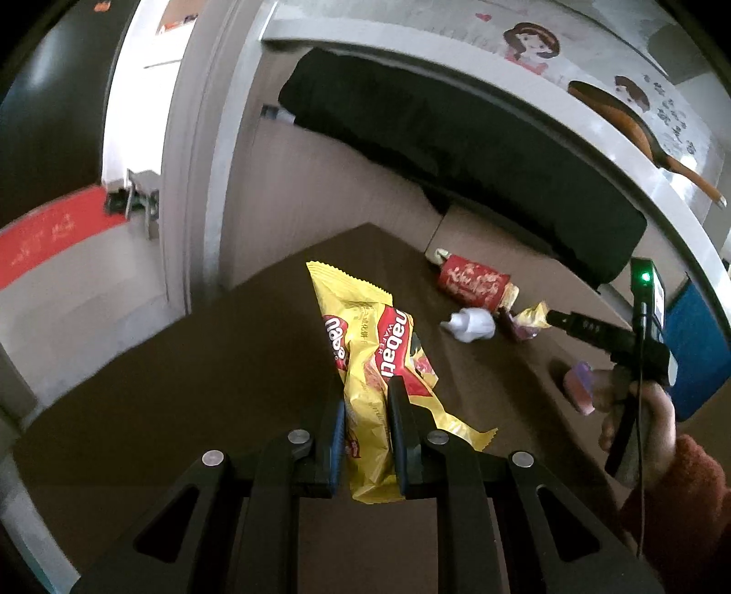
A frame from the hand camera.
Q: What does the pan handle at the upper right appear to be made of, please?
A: It looks like wood.
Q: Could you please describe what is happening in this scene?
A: A black gripper is holding a crinkled yellow and red wrapper above a dark brown surface. A few other small items, including a red package and a white object, lie farther back on the surface. On the right, a person's hand holds a dark device with a small green light, and a doorway is visible on the left.
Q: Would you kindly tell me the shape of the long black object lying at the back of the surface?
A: It is long and roughly rectangular, with rounded corners.
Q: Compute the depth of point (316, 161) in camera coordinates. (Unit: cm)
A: 46.4cm.
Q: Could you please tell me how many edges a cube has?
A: Twelve edges.
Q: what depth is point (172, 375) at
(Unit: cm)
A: 14.0cm.
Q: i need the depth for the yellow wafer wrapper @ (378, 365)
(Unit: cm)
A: 11.6cm.
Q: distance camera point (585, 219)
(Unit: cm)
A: 30.1cm.
